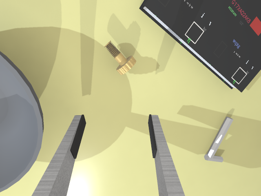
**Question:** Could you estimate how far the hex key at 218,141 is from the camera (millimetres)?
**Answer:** Close to 192 mm.

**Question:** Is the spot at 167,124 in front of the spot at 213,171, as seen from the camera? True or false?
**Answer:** True.

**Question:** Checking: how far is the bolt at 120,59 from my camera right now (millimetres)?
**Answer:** Somewhere near 127 mm.

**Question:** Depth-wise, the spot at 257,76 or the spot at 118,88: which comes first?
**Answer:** The spot at 118,88 is closer to the camera.

